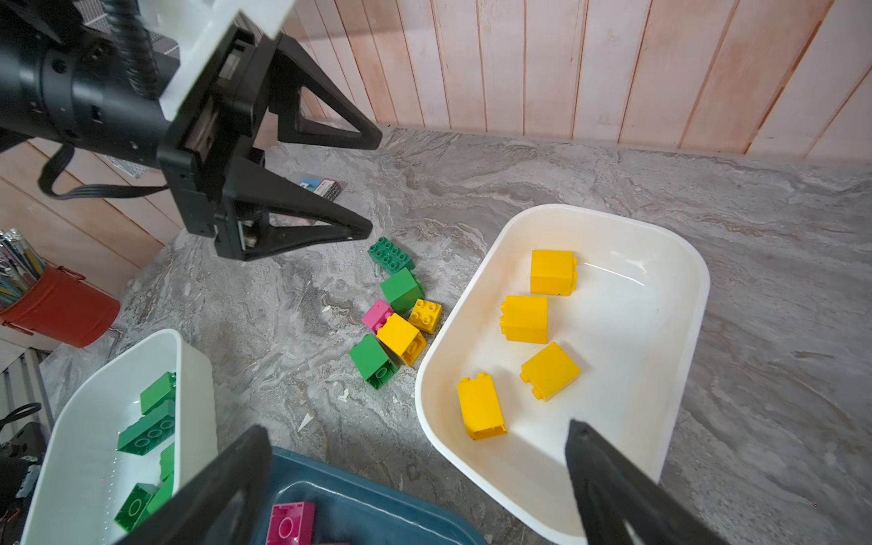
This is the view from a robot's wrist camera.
- Suppose the frame were flipped horizontally; would the yellow brick @ <552, 271> then be rightward of the pink lego @ <292, 519>?
(A) no (B) yes
- (A)
- I want to add a text label beside the yellow brick @ <552, 271> on its side facing the gripper. Should it go to the right or left of the yellow brick @ <552, 271>?
(A) left (B) right
- (A)
- If a wipe transition reveals the image starting from the left edge, is the gripper revealed after or before the pink lego @ <292, 519>?
(A) before (B) after
- (B)
- If a horizontal line swept up the image from its bottom edge, which would it touch first, the yellow lego @ <477, 392> or the yellow brick @ <552, 271>?
(A) the yellow brick (B) the yellow lego
- (B)
